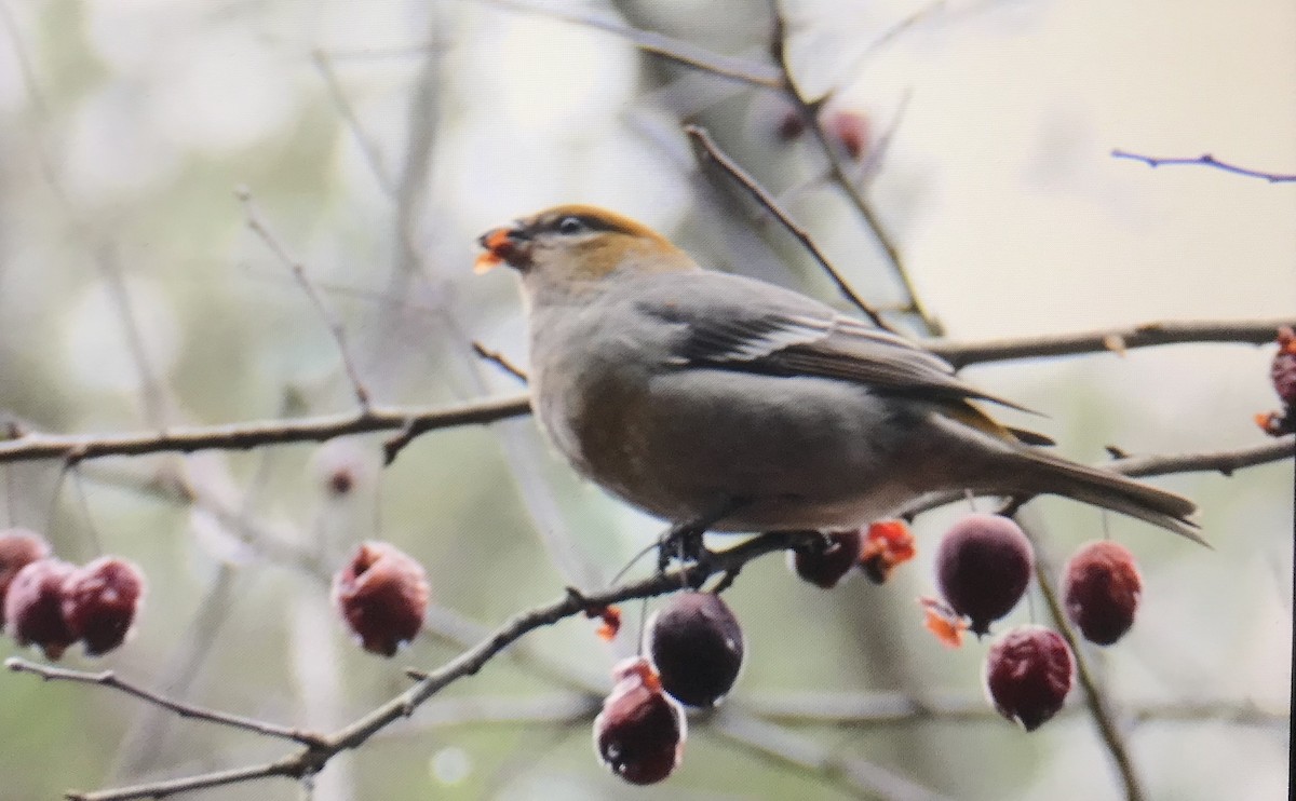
How wide is the bird, for grasping purposes? Measure in millimetres. Digits only.
Answer:
66
Can you estimate how wide the wrinkled dried fruit at (639, 725) actually is? Measure in millimetres. Digits only.
Answer:
22
Please tell me how long the bird is. Measure in millimetres. Digits only.
Answer:
208
